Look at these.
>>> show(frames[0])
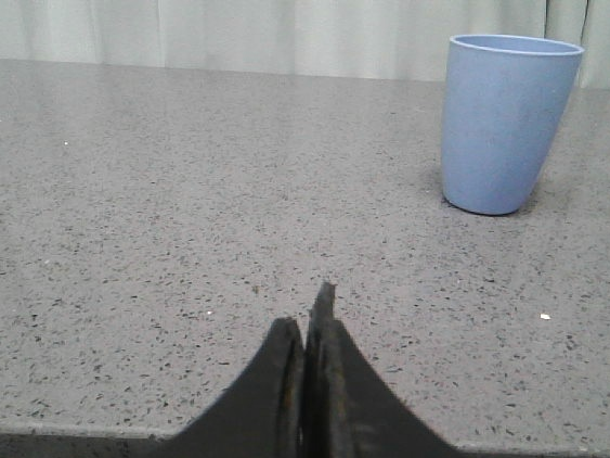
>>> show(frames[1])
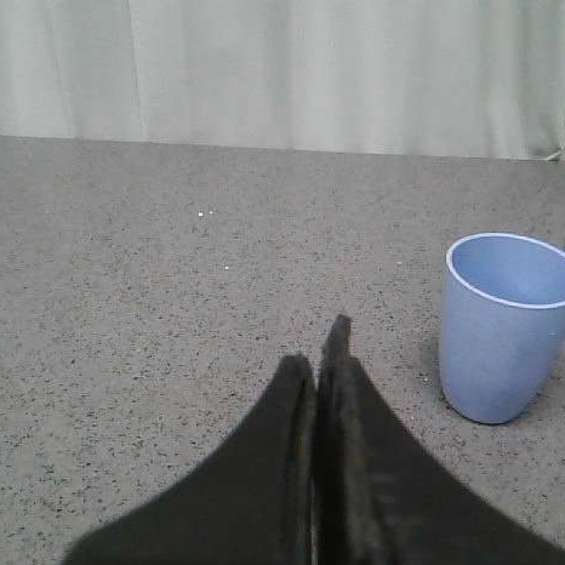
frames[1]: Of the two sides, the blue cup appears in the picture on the right.
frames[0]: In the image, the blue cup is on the right.
